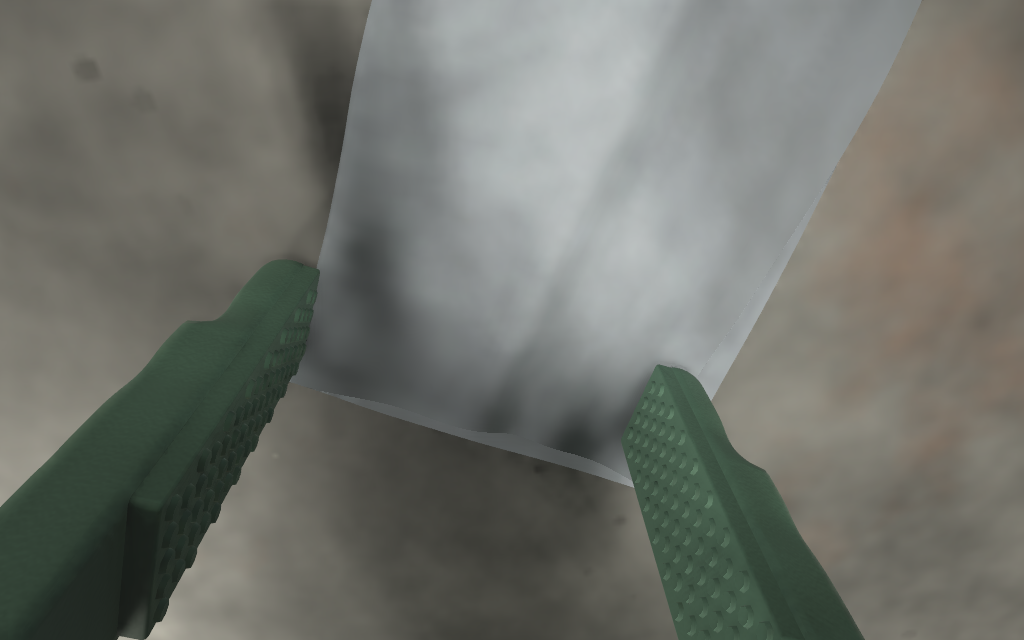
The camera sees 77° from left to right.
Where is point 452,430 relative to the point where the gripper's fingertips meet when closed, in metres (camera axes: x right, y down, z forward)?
(-0.007, 0.019, 0.004)

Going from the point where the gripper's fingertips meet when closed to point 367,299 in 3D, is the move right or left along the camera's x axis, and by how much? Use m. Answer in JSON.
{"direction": "left", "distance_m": 0.023}

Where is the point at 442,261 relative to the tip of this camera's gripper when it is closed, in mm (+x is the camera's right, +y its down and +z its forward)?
(-7, -18, -14)

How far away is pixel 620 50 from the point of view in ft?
0.366

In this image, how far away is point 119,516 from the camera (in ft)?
0.218

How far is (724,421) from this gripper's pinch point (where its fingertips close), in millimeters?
60

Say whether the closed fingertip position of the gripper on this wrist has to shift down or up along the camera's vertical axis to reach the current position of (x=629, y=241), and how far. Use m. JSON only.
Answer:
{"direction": "up", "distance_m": 0.022}

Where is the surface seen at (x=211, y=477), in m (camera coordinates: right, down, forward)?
(-0.039, 0.021, 0.085)

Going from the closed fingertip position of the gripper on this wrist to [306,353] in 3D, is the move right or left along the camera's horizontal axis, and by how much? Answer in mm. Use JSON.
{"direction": "left", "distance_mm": 38}

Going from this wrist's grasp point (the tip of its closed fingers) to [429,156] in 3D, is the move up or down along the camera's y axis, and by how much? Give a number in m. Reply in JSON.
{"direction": "up", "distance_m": 0.037}

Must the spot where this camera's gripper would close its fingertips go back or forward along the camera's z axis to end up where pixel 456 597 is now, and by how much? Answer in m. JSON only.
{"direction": "forward", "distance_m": 0.030}

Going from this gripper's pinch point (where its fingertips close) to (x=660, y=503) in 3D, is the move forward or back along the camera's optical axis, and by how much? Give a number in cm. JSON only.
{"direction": "back", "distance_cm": 2.4}

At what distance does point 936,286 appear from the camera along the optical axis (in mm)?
139

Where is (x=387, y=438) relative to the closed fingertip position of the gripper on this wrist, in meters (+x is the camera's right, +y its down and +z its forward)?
(-0.023, 0.021, 0.006)

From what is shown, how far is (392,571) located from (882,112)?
0.155 meters

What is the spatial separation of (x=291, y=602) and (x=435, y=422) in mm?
72

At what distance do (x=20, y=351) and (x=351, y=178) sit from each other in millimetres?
86

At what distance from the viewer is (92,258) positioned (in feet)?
0.431

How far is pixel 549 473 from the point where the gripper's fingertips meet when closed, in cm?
3.7

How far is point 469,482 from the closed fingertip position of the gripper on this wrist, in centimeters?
3.6
